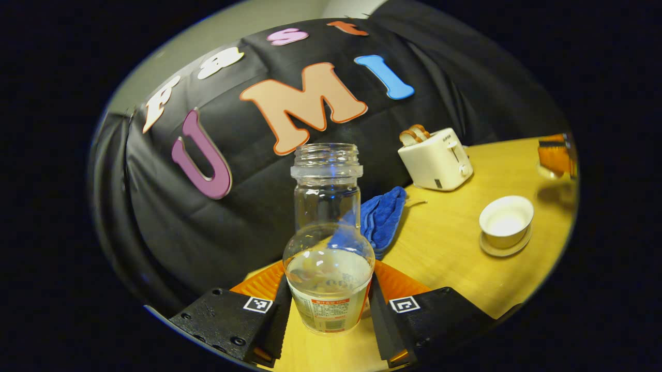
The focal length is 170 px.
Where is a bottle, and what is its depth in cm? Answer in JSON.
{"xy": [327, 254], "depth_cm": 8.8}
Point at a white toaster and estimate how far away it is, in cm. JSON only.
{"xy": [435, 159], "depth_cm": 33.3}
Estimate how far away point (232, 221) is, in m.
0.458
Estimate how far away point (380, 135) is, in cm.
48.6
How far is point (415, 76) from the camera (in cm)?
47.2
